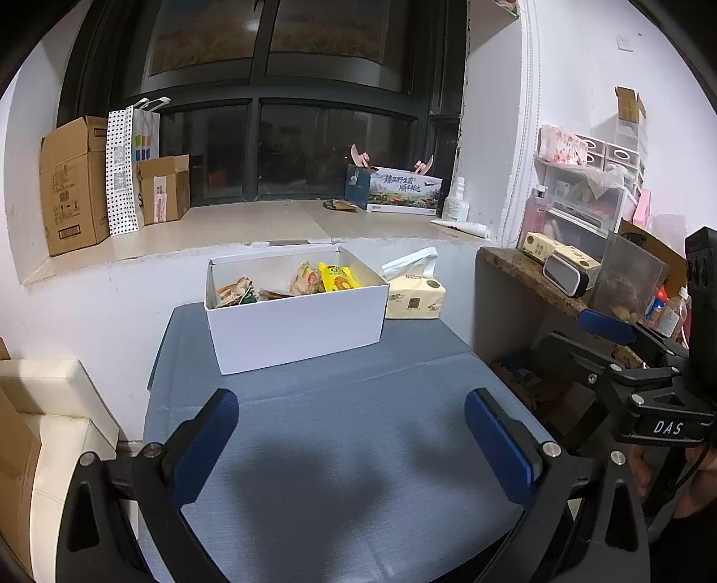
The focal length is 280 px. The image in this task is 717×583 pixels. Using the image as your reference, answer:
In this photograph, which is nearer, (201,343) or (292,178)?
(201,343)

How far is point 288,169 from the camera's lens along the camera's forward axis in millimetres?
983

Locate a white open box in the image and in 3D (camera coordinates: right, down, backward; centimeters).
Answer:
(296, 328), at (-8.6, 2.6, -40.8)

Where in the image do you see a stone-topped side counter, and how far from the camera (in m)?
(520, 274), 0.639 m

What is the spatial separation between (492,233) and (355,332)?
2.096 ft

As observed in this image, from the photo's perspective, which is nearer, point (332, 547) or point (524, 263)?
point (332, 547)

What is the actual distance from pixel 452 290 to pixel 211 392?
28.56 inches

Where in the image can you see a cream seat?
(58, 404)

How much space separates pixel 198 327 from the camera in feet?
1.593

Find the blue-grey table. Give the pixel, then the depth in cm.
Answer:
[350,395], 39.3 cm

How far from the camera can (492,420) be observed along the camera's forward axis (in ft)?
0.283

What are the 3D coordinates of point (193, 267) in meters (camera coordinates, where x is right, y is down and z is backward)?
(-0.347, -0.093, -0.520)

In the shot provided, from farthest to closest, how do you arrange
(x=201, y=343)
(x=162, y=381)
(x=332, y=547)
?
(x=201, y=343) → (x=162, y=381) → (x=332, y=547)

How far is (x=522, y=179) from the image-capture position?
69.6 cm

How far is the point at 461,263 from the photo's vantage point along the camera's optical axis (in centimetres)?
78.3

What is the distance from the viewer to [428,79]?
87.5cm

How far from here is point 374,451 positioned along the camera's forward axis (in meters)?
0.314

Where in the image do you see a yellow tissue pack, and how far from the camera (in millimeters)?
(415,301), 560 millimeters

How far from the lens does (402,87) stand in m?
0.909

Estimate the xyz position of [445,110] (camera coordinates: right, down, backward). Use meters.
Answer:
(0.400, -0.875, -0.927)

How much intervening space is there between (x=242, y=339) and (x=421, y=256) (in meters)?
0.374

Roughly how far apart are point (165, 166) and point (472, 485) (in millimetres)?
1024

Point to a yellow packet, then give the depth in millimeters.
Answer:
[337, 278], 510 millimeters
